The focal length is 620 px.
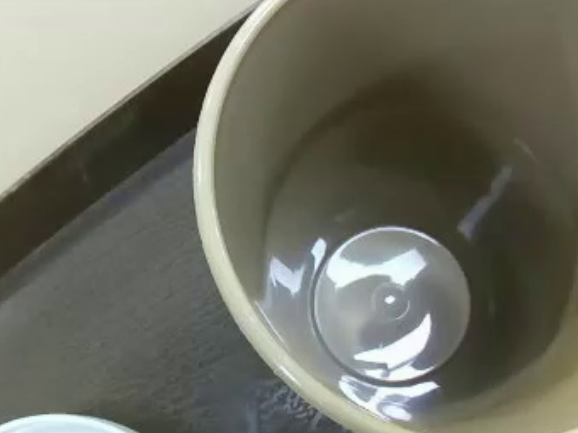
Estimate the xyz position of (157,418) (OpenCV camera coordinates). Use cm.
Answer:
(-5.1, 7.9, 22.8)

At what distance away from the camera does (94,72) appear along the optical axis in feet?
0.891

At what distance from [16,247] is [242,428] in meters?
0.119

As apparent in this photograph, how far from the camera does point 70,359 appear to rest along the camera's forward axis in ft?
0.756

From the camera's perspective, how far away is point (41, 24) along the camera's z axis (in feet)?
0.915

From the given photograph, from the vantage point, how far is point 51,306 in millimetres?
235

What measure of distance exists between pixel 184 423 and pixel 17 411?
0.226ft

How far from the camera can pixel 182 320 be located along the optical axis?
0.784ft

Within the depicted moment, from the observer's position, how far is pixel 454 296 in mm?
211

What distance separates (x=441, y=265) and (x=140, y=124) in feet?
0.444

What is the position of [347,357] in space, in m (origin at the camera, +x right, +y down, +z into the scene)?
(0.021, 0.048, 0.206)

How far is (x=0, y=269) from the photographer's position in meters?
0.238

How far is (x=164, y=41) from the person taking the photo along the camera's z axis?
27.7cm

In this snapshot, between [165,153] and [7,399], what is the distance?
12.3cm

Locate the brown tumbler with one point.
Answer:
(458, 179)
